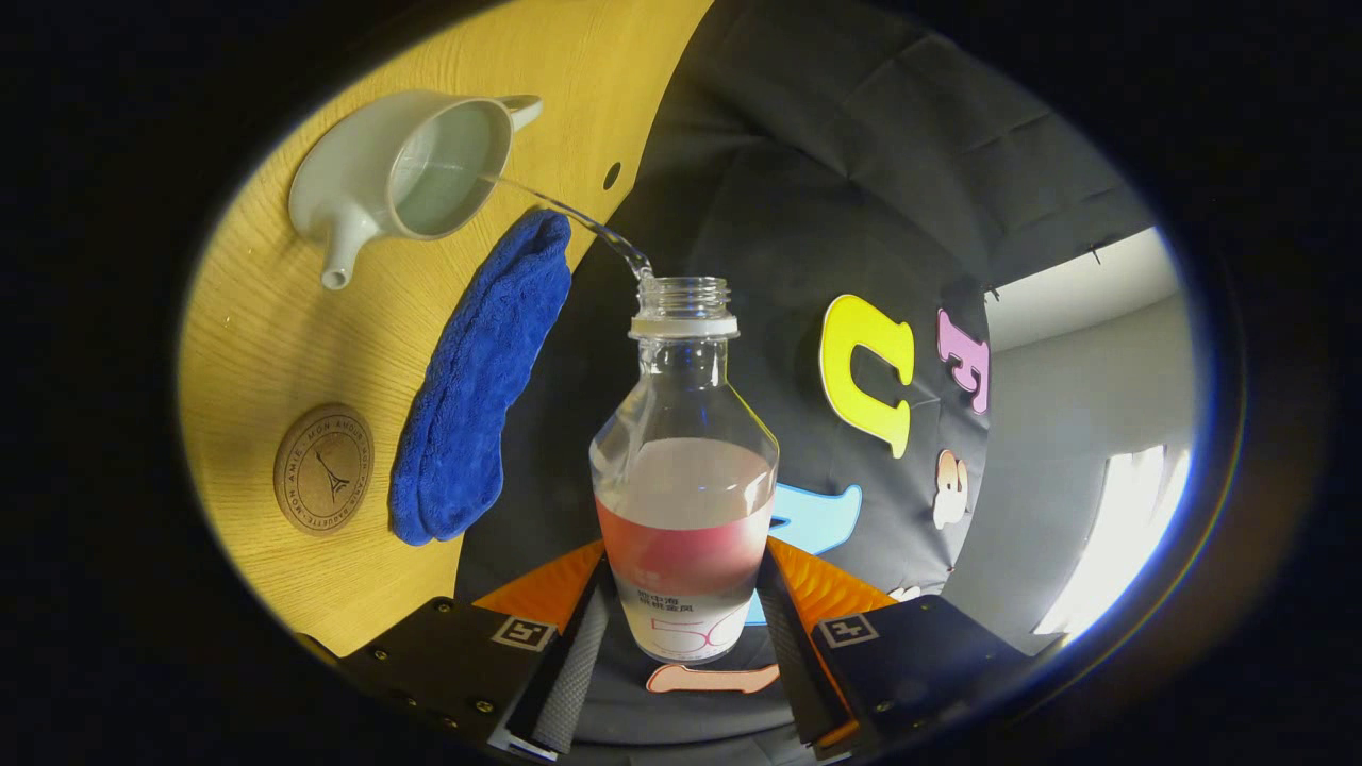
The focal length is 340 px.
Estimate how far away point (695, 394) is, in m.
0.09
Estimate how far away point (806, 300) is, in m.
0.62
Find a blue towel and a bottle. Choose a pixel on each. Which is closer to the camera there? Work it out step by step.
Blue towel: pixel (447, 466), depth ≈ 25.2 cm
Bottle: pixel (683, 453), depth ≈ 8.5 cm
Compare the depths: 8.5 < 25.2
Closer: bottle
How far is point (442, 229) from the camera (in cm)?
9.5
